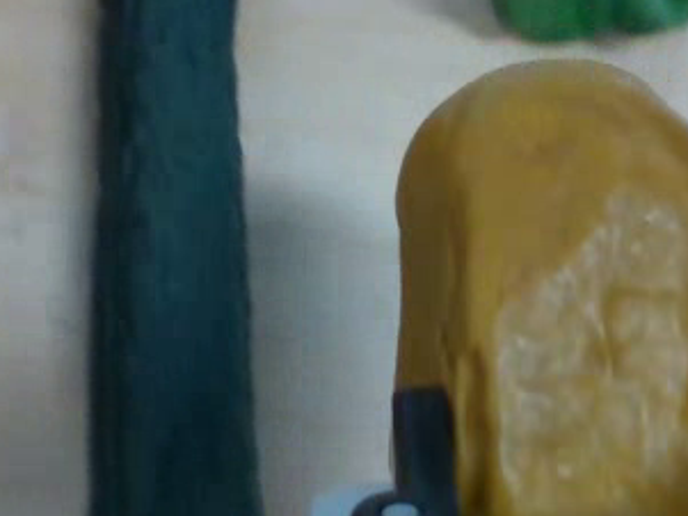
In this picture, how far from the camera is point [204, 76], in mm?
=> 337 mm, roughly.
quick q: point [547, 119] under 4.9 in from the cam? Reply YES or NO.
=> NO
